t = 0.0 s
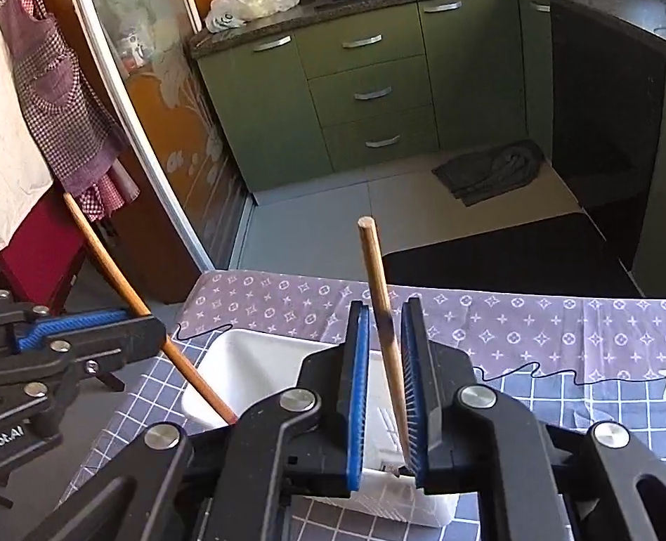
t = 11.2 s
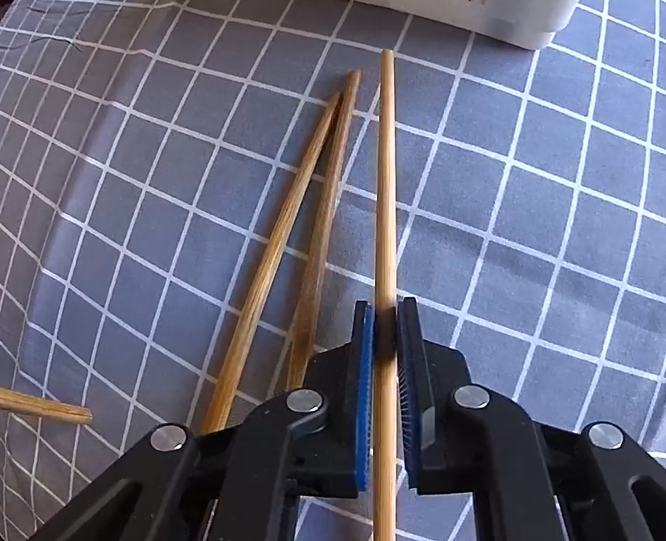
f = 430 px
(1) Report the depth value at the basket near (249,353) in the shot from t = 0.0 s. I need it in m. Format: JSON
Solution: {"estimate_m": 0.260}
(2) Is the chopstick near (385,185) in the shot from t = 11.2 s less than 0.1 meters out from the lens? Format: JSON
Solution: {"estimate": false}
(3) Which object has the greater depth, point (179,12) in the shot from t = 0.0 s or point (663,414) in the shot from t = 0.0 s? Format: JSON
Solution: {"estimate": "point (179,12) in the shot from t = 0.0 s"}
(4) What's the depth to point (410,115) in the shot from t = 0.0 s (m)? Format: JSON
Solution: {"estimate_m": 1.663}
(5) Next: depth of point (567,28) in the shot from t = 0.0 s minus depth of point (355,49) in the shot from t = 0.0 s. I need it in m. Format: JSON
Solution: {"estimate_m": -0.456}
